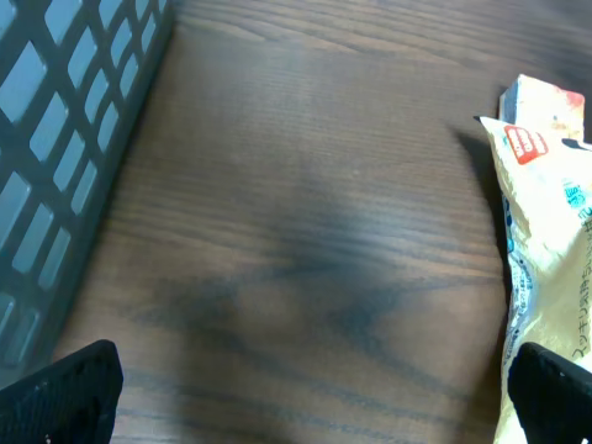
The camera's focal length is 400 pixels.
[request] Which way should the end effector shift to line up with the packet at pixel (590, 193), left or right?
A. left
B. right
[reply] B.
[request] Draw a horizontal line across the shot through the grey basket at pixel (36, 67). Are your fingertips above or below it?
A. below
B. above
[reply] A.
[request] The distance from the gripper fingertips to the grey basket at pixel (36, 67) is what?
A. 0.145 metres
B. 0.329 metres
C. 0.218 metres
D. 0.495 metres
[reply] A.
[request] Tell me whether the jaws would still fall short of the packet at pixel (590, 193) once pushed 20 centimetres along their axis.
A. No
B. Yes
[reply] A.
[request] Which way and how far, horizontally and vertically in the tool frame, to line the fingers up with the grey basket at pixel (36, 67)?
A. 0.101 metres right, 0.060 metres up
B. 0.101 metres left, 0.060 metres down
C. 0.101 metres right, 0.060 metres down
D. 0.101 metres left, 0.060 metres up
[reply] D.
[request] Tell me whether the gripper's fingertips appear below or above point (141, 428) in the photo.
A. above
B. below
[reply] A.
